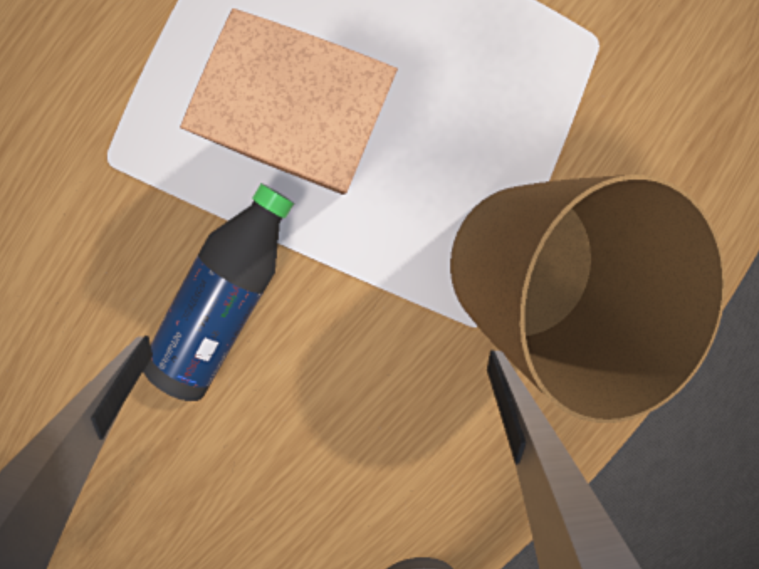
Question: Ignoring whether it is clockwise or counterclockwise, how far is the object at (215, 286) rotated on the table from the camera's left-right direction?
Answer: roughly 58°

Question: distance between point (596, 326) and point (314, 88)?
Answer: roughly 29.8 centimetres

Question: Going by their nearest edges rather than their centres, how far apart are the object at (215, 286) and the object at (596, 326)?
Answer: roughly 13.0 centimetres

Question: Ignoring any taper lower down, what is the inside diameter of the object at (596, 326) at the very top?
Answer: roughly 13.4 centimetres

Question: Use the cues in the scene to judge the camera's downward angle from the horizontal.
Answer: roughly 79°

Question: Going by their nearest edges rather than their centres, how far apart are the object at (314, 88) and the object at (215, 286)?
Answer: roughly 1.4 centimetres

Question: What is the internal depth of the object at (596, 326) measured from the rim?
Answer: roughly 17.0 centimetres

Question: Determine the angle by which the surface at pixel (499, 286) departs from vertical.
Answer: roughly 0°

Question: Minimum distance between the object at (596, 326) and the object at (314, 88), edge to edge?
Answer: roughly 9.5 centimetres

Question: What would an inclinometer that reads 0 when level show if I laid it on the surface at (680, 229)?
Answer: roughly 90°

